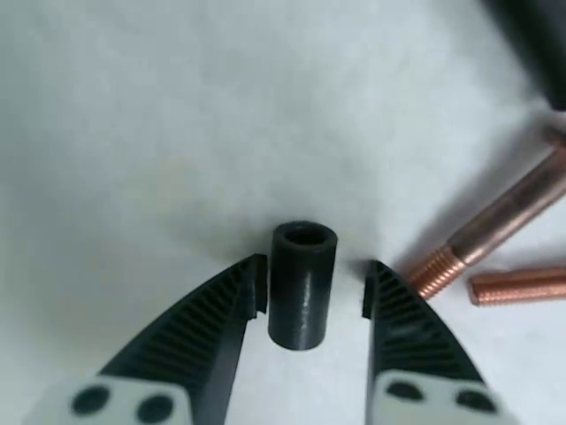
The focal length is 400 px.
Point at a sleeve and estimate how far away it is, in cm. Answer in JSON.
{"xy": [303, 283], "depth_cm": 12.0}
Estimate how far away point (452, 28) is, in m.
0.102
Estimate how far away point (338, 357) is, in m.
0.152
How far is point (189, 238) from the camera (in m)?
0.130
